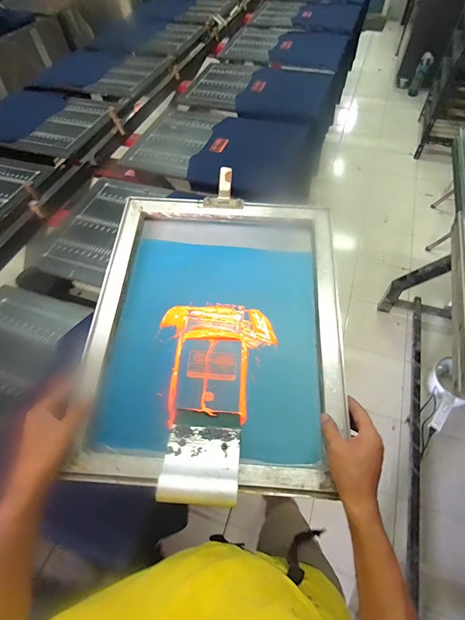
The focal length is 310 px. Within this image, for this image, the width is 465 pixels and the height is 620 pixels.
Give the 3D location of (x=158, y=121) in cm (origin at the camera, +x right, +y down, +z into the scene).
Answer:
(-28.4, -72.4, 118.9)

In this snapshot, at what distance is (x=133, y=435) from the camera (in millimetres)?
459

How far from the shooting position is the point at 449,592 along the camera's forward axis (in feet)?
3.279

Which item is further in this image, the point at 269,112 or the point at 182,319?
the point at 269,112

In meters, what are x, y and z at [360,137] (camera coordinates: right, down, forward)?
(1.011, -1.370, 2.448)

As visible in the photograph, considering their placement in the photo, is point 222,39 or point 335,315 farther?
point 222,39

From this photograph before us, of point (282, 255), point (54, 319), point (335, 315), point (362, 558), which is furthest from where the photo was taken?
point (54, 319)

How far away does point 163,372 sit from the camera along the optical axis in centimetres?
51.0

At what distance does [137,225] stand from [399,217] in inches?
70.46

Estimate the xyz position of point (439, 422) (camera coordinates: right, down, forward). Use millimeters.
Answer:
(804, 436, 1201)

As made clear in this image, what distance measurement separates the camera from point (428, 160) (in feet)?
6.941

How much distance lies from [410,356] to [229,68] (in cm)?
155.8

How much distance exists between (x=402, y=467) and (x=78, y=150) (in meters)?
1.662

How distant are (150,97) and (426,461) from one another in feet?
6.134

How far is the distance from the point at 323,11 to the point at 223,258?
201.8 cm

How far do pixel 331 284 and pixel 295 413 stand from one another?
0.761 ft

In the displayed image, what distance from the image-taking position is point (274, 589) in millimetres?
318

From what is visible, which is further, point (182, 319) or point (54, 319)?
point (54, 319)

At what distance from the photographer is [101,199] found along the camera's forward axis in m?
0.967

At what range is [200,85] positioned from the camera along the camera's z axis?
133.4 centimetres

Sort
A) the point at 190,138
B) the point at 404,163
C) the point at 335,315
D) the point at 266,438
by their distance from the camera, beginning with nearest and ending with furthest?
1. the point at 266,438
2. the point at 335,315
3. the point at 190,138
4. the point at 404,163

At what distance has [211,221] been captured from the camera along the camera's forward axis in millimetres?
637

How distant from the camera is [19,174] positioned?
1090 millimetres
